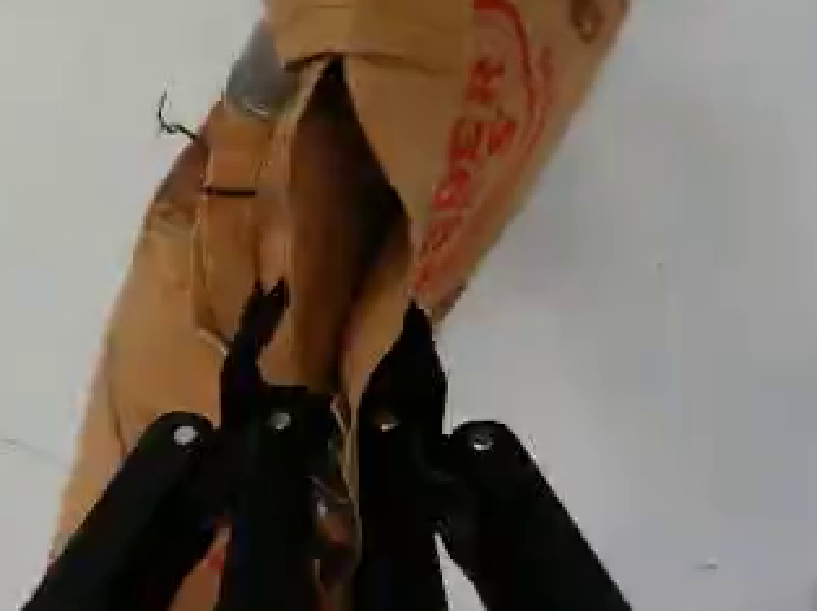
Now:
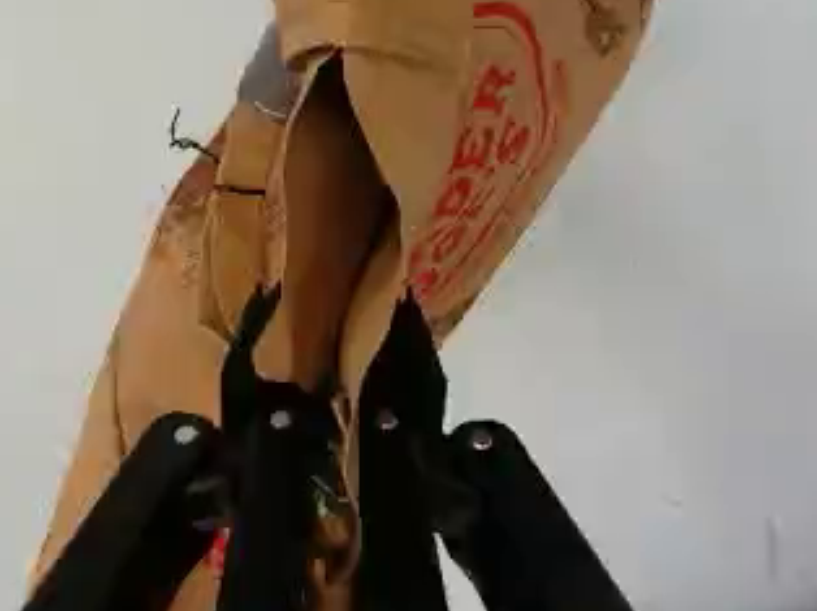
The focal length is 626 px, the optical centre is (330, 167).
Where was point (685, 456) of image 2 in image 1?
[720, 520]
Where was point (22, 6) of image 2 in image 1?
out of view
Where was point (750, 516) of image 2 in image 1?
[800, 592]
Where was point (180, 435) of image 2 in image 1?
on the gripper
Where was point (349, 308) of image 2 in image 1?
moved
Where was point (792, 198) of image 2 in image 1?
out of view
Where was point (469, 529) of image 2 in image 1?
on the gripper
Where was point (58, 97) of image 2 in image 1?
out of view
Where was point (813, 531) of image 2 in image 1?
out of view
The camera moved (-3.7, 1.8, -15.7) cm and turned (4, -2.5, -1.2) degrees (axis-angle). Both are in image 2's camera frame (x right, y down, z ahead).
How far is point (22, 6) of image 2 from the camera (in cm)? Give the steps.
Same point in image 1: out of view, so can't triangulate
Depth by eye: about 68.7 cm
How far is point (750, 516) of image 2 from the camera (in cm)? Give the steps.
Same point in image 1: (800, 592)
Lens distortion: too large to triangulate
Depth by eye: about 52.5 cm
